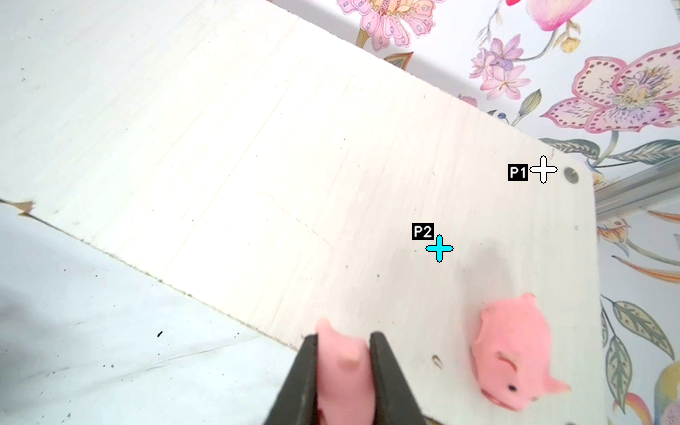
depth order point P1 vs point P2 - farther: point P1
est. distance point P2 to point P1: 5 in
